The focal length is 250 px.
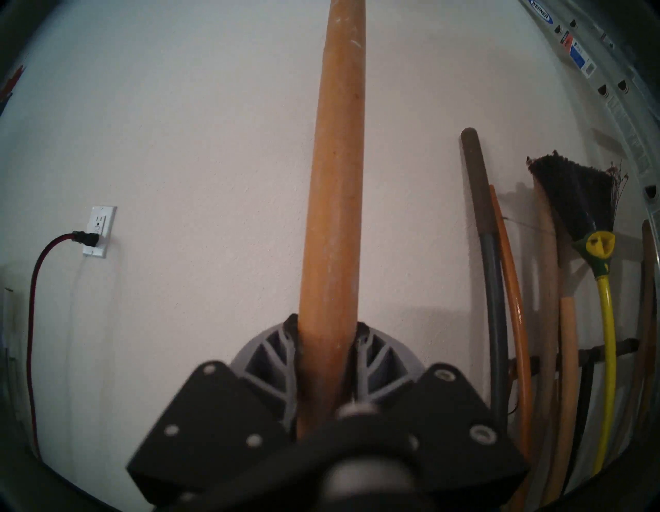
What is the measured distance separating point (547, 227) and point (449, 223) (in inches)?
7.23

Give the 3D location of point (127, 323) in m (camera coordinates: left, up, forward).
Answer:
(0.392, -0.135, 0.437)

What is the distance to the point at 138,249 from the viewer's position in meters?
0.460

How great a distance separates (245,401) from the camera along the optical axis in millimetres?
66

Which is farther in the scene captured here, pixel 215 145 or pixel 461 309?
pixel 215 145

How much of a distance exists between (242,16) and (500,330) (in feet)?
3.122

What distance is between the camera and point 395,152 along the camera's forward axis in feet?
1.656

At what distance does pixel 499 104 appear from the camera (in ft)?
1.759

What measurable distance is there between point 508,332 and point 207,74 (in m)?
0.855

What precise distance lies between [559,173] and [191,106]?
75.7cm

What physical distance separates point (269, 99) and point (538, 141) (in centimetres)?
64.4

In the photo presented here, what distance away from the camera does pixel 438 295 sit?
0.460m

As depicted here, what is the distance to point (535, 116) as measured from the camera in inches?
21.13

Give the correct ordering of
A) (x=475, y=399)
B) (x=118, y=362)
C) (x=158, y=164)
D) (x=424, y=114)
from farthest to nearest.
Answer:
(x=424, y=114), (x=158, y=164), (x=118, y=362), (x=475, y=399)

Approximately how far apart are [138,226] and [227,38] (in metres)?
0.519

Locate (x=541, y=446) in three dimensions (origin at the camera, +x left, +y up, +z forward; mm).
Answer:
(-397, -357, 348)

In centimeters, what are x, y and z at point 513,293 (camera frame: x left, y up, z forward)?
(-32.0, -6.7, 40.1)

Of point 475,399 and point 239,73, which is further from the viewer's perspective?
point 239,73

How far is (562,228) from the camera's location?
0.433 m

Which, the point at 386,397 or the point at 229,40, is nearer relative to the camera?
the point at 386,397

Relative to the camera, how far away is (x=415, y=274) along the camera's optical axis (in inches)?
18.34

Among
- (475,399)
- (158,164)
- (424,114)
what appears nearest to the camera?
(475,399)

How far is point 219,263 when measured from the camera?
1.509ft
